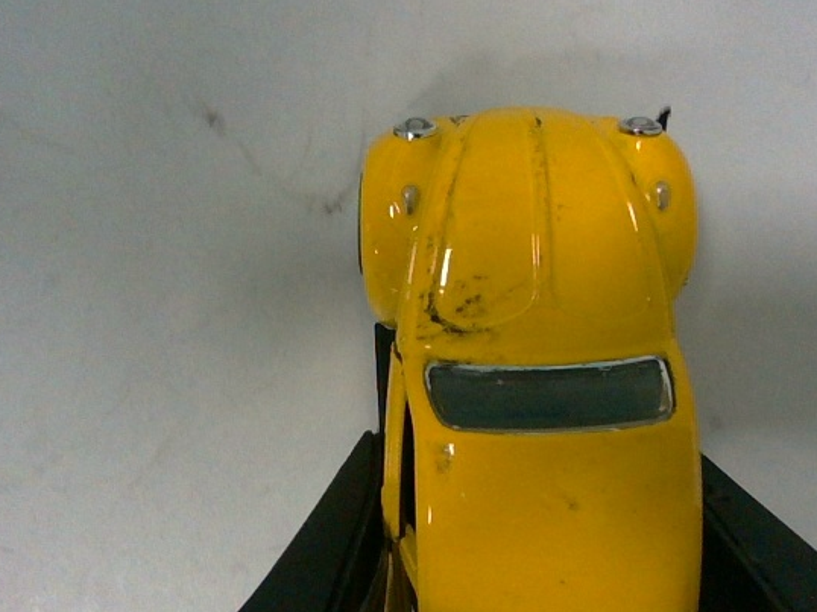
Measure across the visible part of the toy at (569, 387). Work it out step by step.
Actual span ~ 3.8 cm
Edge pixels: (388, 391), (688, 386)
Apparent span = sqrt((688 - 388)**2 + (391 - 386)**2) = 300 px
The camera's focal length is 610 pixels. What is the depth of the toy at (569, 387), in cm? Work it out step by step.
Depth = focal length * actual span / apparent span = 610 * 3.8 / 300 = 7.7 cm
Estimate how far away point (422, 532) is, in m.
0.069
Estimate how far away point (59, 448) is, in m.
0.103
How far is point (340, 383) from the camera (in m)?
0.106
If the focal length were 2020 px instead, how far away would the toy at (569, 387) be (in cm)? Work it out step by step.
Depth = focal length * actual span / apparent span = 2020 * 3.8 / 300 = 25.6 cm
